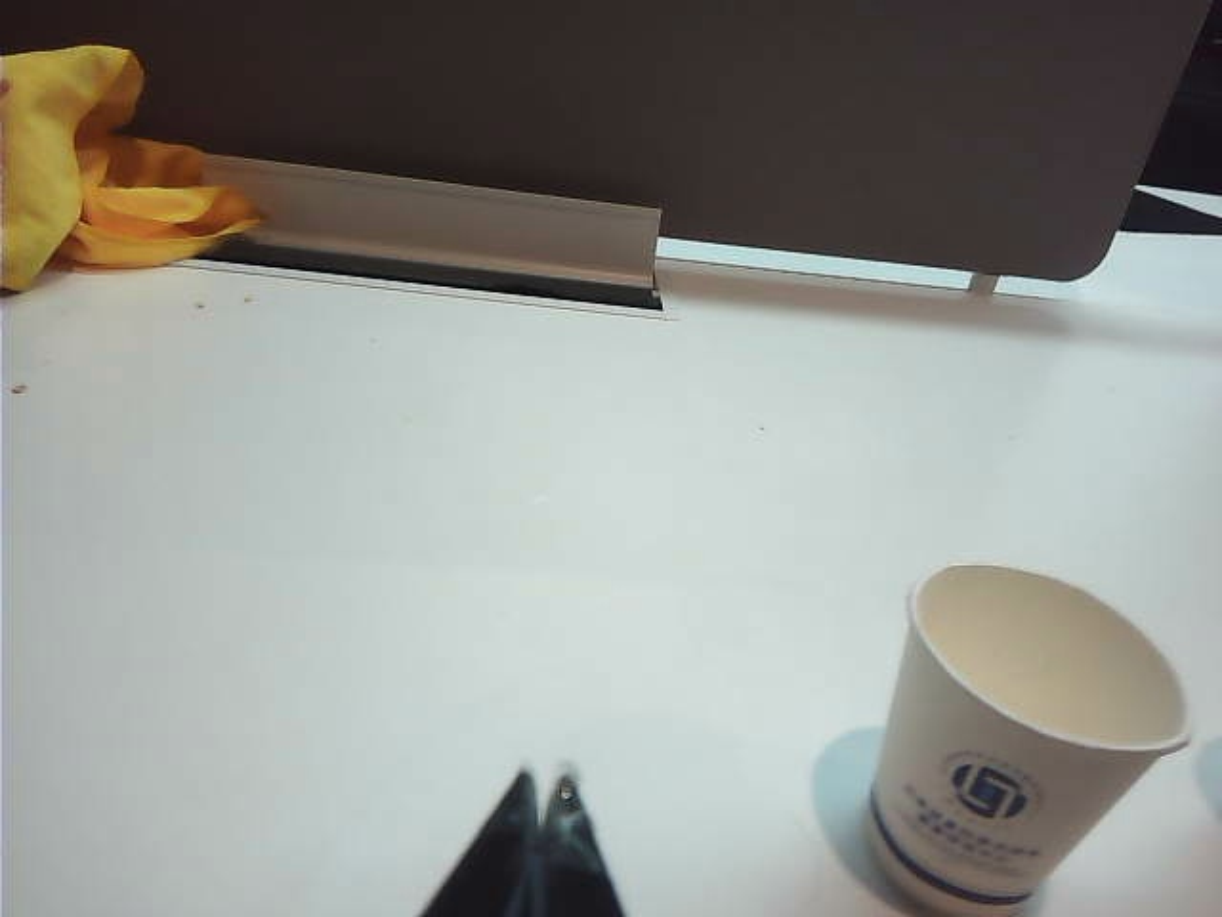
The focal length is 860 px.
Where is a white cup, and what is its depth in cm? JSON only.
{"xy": [1037, 702], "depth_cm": 27.7}
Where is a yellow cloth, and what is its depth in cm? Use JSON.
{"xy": [104, 199], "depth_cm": 60.8}
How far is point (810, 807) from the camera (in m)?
0.29
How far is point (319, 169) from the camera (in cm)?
69.6
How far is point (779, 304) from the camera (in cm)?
72.8
